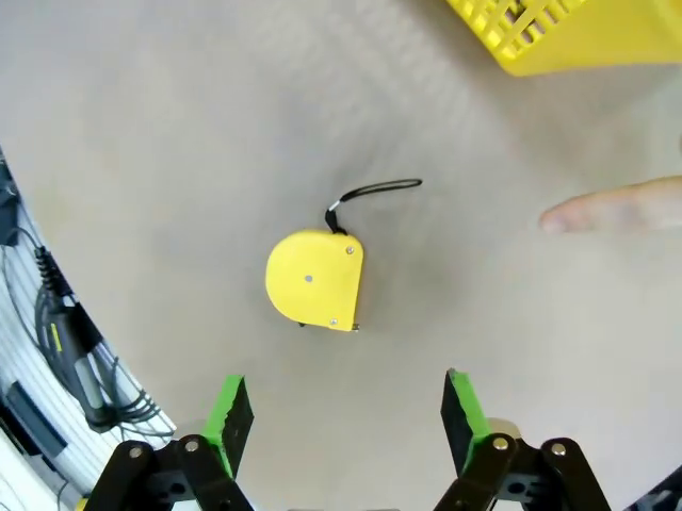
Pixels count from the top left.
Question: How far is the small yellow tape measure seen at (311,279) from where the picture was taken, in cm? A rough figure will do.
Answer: 23

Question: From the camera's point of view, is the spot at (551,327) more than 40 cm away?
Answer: No.

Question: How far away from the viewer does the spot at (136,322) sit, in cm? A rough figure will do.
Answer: 27

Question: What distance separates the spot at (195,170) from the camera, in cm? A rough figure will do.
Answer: 24

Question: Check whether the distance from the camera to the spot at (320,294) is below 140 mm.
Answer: No.

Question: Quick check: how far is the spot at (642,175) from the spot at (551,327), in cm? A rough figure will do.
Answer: 13

